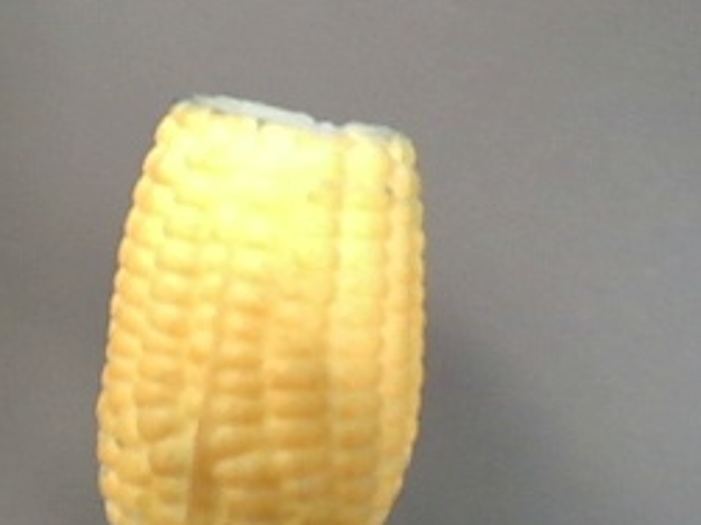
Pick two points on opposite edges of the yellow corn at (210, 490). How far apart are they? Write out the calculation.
True span: about 3.8 cm
Edges: (100, 476), (383, 514)
Apparent span = sqrt((383 - 100)^2 + (514 - 476)^2) = 286 px
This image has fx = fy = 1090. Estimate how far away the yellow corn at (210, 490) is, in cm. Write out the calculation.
Distance from the camera = focal length * true span / apparent span = 1090 * 3.8 / 286 = 14.5 cm
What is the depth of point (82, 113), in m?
0.314
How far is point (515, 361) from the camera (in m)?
0.335
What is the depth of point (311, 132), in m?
0.142
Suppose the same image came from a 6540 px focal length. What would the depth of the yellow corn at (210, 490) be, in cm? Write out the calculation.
Distance from the camera = focal length * true span / apparent span = 6540 * 3.8 / 286 = 86.9 cm
